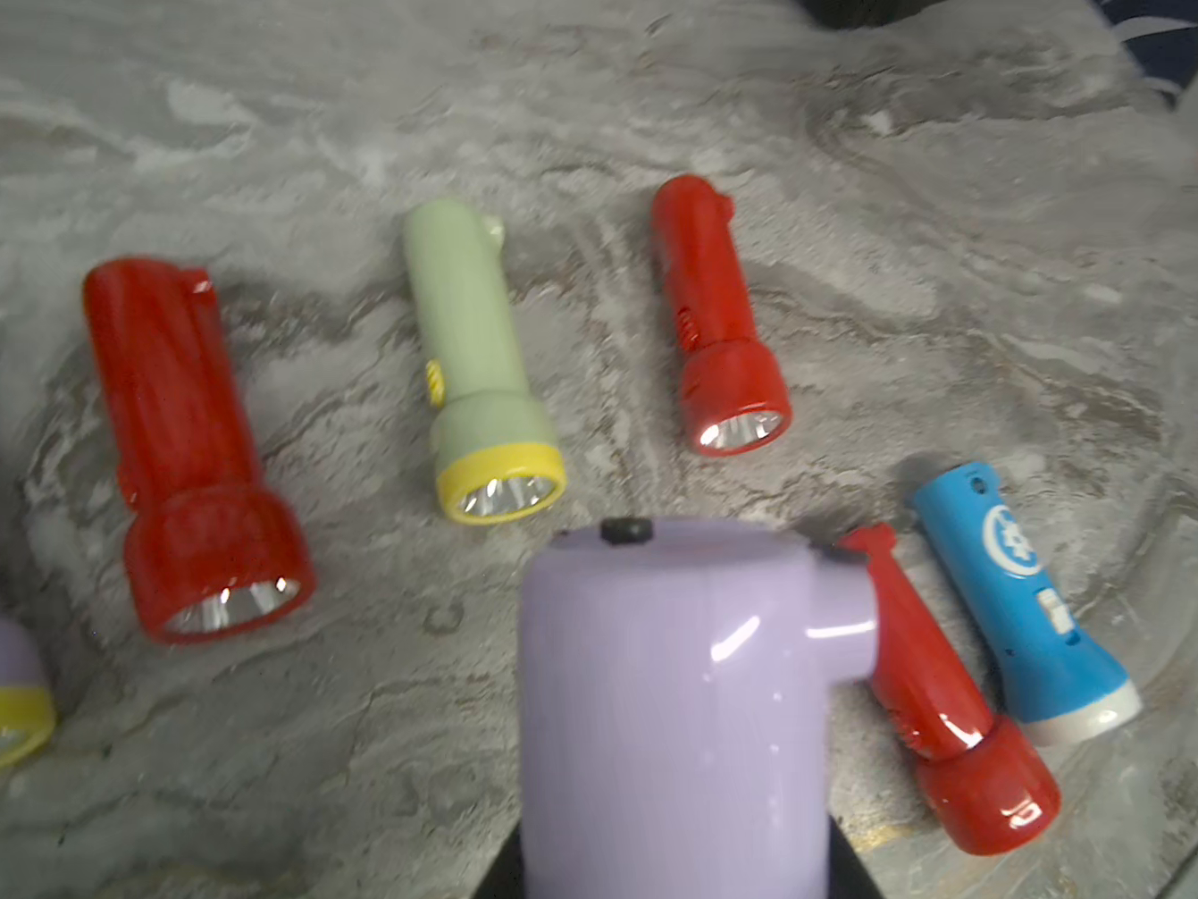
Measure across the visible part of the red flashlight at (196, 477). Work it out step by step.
Actual span: about 12.4 cm
Edge pixels: (141, 258), (235, 632)
Apparent span = sqrt((235 - 141)^2 + (632 - 258)^2) = 386 px
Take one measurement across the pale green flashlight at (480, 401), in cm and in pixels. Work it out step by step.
Actual span: about 12.6 cm
Edge pixels: (431, 202), (510, 519)
Apparent span = sqrt((510 - 431)^2 + (519 - 202)^2) = 327 px
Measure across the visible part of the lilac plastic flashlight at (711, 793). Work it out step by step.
Actual span: about 3.6 cm
Edge pixels: (522, 793), (825, 793)
Apparent span = 825 - 522 = 303 px
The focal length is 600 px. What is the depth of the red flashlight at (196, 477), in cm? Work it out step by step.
Depth = focal length * actual span / apparent span = 600 * 12.4 / 386 = 19.3 cm
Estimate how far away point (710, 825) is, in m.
0.063
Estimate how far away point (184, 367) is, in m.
0.199
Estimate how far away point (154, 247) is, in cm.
23.5
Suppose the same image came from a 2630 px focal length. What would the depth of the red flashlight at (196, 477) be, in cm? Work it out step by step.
Depth = focal length * actual span / apparent span = 2630 * 12.4 / 386 = 84.5 cm
